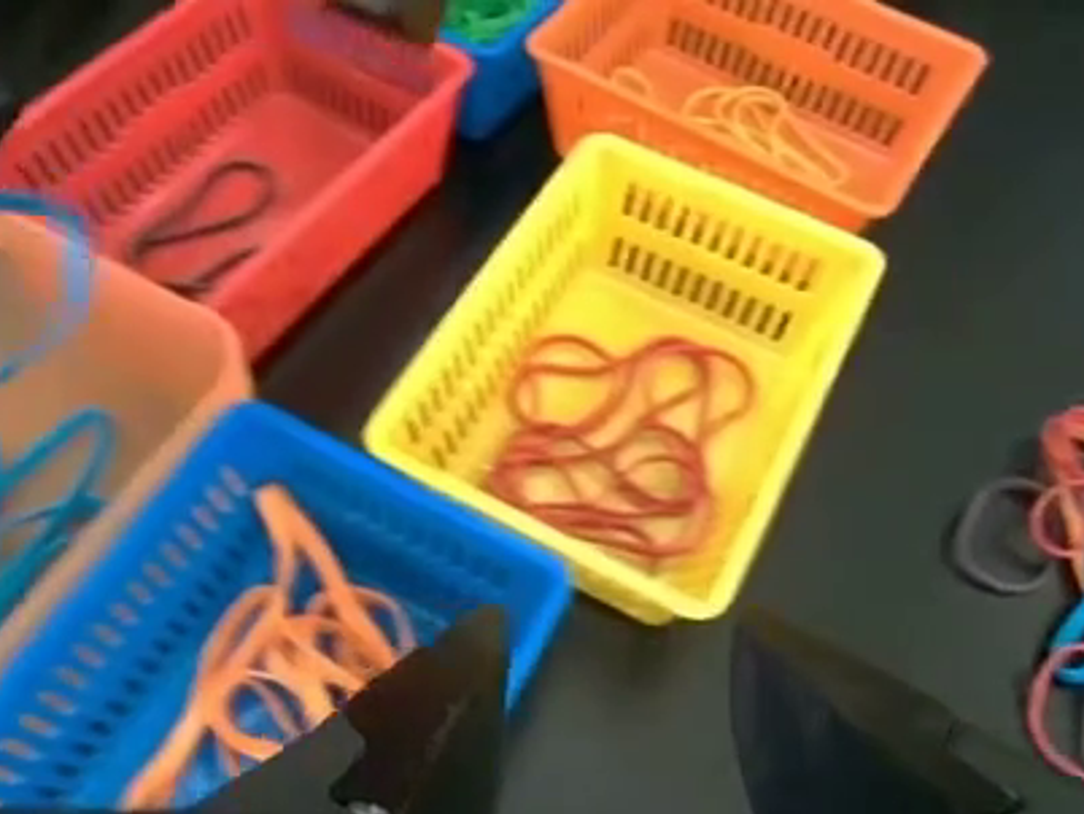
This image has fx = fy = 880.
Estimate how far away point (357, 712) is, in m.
0.075
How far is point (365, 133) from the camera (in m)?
0.380
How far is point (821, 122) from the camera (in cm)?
39.5
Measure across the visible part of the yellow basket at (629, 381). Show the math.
Actual size ≈ 11.5 cm
Edges: (467, 286), (802, 454)
Size in the image = √((802 − 467)² + (454 − 286)²) = 375 px
